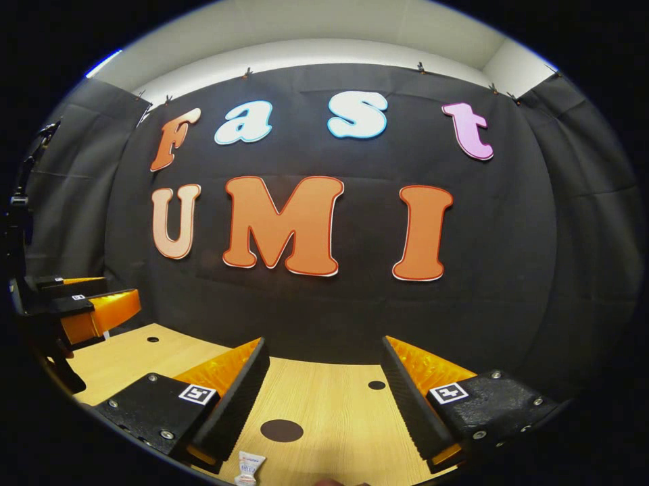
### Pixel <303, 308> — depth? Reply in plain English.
26.1 inches from the camera.

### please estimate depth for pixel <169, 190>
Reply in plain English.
27.4 inches or so.

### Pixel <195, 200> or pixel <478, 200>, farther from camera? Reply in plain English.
Pixel <195, 200> is further away.

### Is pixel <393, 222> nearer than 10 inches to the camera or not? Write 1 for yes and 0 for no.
0

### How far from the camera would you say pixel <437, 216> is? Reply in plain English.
Approximately 23.2 inches.

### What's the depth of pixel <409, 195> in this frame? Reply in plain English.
Somewhere near 23.5 inches.

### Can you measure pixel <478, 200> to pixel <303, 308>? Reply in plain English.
The distance is about 27.8 inches.

